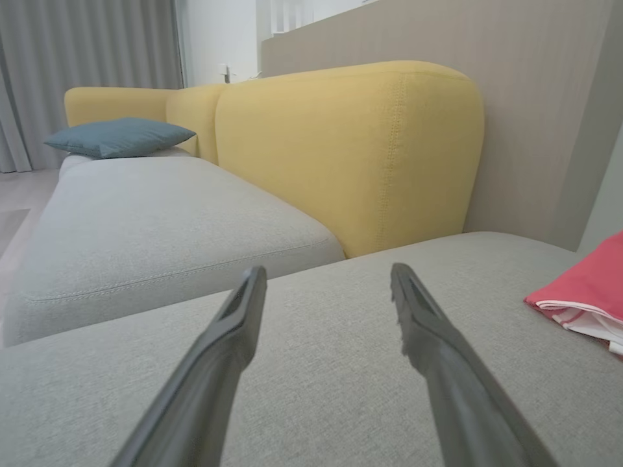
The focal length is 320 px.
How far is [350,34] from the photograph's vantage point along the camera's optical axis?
1.08 meters

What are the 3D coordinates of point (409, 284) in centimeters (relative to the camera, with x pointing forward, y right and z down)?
(9.1, 2.9, 1.5)

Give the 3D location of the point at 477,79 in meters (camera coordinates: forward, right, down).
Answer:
(0.722, 0.383, -0.357)

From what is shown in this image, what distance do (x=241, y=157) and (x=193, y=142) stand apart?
25.51 inches

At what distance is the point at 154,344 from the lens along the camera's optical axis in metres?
0.28

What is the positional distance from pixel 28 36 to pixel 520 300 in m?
3.79

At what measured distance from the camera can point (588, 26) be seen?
53.2cm

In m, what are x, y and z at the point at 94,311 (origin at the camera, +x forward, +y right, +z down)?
(0.435, -0.297, 0.107)

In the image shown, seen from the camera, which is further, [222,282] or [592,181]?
[592,181]

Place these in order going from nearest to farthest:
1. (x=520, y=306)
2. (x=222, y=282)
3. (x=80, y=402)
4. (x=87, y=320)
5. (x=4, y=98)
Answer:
(x=80, y=402), (x=520, y=306), (x=87, y=320), (x=222, y=282), (x=4, y=98)

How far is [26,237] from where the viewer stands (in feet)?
4.79

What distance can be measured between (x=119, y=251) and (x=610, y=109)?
0.97 metres

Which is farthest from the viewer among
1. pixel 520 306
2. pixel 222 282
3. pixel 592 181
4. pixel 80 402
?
pixel 592 181

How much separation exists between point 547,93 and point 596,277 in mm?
482

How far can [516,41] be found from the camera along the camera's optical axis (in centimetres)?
63.9

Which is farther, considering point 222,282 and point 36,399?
point 222,282

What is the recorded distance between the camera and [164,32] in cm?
309.0

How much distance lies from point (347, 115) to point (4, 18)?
342.4 centimetres

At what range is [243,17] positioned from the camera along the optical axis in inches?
70.22

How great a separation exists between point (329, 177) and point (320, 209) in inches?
3.53

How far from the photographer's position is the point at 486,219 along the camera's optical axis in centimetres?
74.9

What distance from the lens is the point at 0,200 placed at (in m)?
2.00

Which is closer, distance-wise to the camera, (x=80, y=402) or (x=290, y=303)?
(x=80, y=402)
